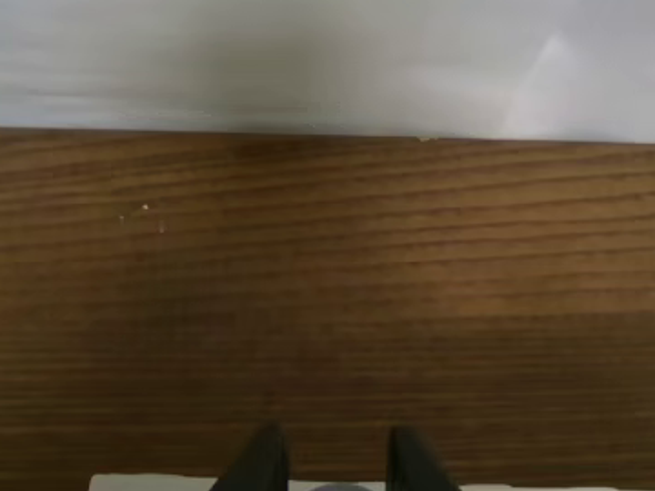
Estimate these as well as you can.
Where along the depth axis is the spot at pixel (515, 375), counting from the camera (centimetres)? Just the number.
21.3
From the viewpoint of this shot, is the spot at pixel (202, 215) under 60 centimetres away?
yep
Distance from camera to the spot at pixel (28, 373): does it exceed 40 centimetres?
nope
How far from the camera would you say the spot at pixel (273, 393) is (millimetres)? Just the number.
208
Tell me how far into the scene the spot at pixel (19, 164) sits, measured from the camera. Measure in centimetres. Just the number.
24.6
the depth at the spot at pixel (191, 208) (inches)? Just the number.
9.4
